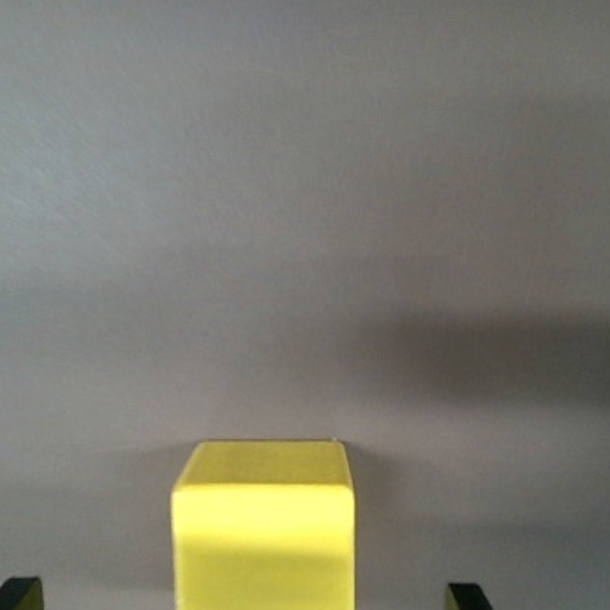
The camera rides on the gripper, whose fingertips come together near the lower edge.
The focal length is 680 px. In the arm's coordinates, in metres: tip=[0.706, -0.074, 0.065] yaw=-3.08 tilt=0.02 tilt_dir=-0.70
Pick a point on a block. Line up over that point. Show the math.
Block: pixel (265, 547)
Going straight down, the gripper lands at: (255, 568)
Offset right in the image ≈ 0.002 m
Offset up in the image ≈ 0.006 m
Image right, in the arm's axes = (cos(yaw), sin(yaw)) = (cos(-3.08), sin(-3.08)) = (-0.998, -0.062)
Image up, in the arm's axes = (-sin(yaw), cos(yaw)) = (0.062, -0.998)
Move = offset right × image right + offset up × image up = 0.002 × (-0.998, -0.062) + 0.006 × (0.062, -0.998) = (-0.002, -0.006) m
New position = tip + move = (0.706, -0.074) + (-0.002, -0.006) = (0.704, -0.080) m
Distance to move = √((-0.002)² + (-0.006)²) = 0.006 m
Lined up before moving (within 0.02 m)? 0.006 < 0.02, so yes
